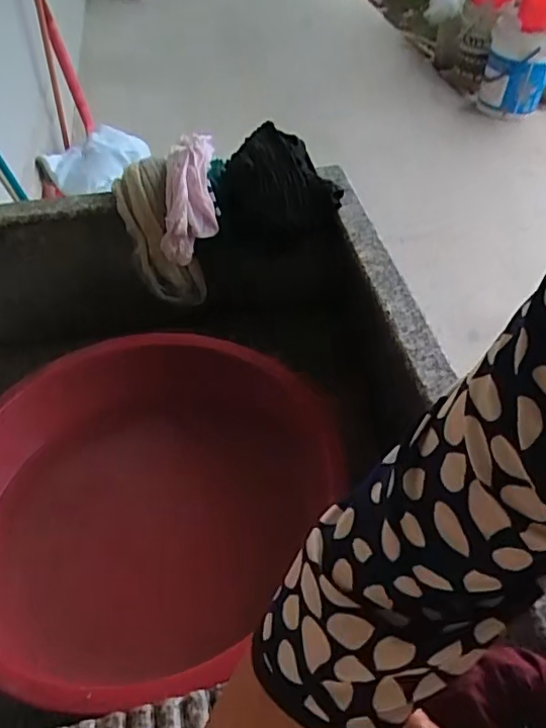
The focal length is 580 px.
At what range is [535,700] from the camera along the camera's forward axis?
339 millimetres

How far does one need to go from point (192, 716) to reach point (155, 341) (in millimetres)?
386

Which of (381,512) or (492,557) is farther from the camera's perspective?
(381,512)

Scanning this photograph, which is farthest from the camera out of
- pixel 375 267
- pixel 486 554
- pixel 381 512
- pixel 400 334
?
pixel 375 267

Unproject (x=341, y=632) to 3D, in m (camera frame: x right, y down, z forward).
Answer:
(0.030, 0.117, 0.256)

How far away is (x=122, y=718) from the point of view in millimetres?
398

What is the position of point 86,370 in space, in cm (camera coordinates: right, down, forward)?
(-20.8, 0.7, 65.1)

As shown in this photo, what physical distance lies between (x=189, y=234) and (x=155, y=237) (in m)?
0.043

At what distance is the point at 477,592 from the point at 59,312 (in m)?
0.723

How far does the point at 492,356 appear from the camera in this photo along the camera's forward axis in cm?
22.4

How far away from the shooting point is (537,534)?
0.693ft

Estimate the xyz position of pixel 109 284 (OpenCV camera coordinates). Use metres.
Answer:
(-0.226, -0.110, 0.809)

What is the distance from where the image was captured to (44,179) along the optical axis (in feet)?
5.127

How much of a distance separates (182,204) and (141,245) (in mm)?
86

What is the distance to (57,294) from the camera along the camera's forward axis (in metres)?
0.800

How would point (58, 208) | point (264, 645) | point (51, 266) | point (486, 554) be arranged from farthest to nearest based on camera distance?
1. point (51, 266)
2. point (58, 208)
3. point (264, 645)
4. point (486, 554)

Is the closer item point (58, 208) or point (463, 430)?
point (463, 430)

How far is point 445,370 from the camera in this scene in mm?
511

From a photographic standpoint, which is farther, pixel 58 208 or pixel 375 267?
pixel 58 208

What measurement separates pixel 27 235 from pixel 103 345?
18.0 cm

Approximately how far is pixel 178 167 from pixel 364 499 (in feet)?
1.613

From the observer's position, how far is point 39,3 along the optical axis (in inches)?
62.85

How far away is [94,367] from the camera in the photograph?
0.653 metres
